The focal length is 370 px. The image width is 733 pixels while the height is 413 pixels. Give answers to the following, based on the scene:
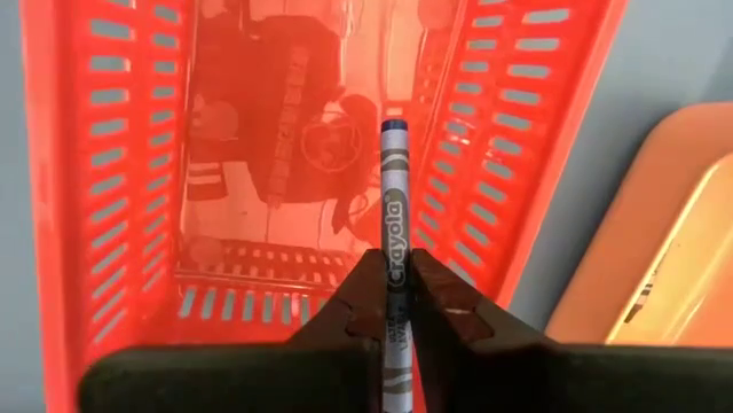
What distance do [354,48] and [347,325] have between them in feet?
0.312

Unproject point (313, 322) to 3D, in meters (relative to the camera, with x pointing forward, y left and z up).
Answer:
(0.064, 0.009, -0.020)

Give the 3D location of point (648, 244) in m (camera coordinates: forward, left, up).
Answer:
(0.140, -0.107, -0.014)

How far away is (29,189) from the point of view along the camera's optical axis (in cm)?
12.2

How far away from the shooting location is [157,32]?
102mm

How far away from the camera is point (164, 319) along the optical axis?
12.5cm

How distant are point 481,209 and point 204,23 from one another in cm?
10.2

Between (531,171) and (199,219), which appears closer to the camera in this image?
(531,171)

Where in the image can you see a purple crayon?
(392, 264)

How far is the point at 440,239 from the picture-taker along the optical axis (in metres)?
0.135

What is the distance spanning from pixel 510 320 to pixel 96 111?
0.314 feet

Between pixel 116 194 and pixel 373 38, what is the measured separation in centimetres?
9.0

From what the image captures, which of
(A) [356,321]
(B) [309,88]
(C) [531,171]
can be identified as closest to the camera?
(A) [356,321]

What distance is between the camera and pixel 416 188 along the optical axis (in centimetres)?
14.9

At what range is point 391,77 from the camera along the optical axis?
13.0 cm

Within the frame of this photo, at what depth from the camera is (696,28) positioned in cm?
14.8

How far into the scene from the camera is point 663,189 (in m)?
0.140

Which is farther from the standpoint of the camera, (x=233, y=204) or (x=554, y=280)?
(x=554, y=280)
